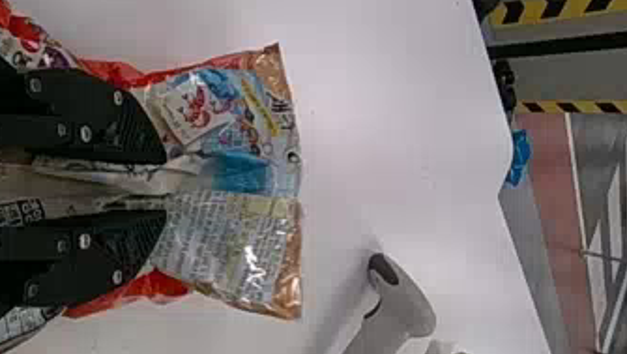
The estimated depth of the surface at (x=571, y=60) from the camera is 221 cm.
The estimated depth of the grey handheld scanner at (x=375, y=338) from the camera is 39 cm.
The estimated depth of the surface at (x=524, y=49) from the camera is 148 cm.
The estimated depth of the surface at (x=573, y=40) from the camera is 137 cm.
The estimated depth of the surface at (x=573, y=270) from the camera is 457 cm.
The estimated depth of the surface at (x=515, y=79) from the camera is 247 cm.
